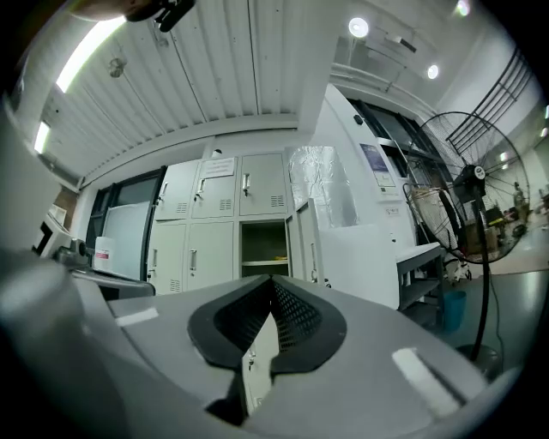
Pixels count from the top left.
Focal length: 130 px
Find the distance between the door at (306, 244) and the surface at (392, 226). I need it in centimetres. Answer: ~127.1 cm
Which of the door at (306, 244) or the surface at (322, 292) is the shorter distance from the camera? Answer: Pretty sure it's the surface at (322, 292).
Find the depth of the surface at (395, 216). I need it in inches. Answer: About 43.8 in from the camera.
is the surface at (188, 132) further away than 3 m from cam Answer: no
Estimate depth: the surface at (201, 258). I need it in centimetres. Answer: Roughly 60.2 cm from the viewpoint.
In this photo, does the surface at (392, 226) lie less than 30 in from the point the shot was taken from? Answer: no
